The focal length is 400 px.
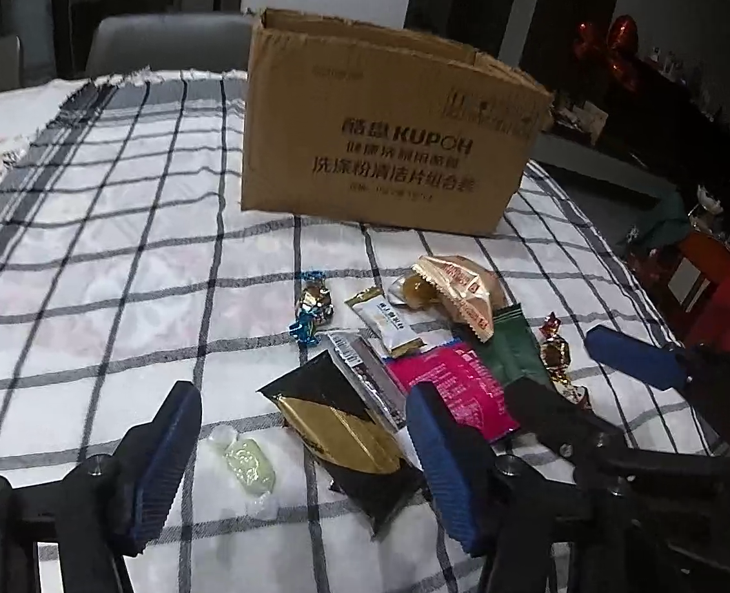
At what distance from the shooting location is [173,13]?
0.549 meters

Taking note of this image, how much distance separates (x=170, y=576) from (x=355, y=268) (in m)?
0.231

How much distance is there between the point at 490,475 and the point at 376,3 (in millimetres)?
1503

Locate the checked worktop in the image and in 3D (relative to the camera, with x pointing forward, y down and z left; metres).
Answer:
[82,261], at (0.231, -0.024, 0.200)

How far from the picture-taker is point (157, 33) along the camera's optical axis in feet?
1.772

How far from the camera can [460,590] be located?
0.498 feet

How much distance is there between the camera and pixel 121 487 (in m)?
0.065

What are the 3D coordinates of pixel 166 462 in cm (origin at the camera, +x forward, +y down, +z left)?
(8.1, 4.1, 4.7)

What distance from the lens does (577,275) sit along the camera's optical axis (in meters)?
0.366

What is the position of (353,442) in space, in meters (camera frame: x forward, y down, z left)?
(0.171, 0.066, 0.004)

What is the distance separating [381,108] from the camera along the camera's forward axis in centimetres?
25.1

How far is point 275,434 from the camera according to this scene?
19.0cm

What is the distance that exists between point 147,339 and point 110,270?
69 mm

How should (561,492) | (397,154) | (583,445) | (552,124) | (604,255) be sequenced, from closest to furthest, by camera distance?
(561,492) → (583,445) → (397,154) → (604,255) → (552,124)

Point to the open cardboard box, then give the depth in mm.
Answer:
(392, 142), 273 mm

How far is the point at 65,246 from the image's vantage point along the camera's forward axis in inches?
9.29

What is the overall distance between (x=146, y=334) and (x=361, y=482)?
0.488ft

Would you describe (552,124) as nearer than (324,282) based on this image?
No

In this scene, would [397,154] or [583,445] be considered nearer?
[583,445]
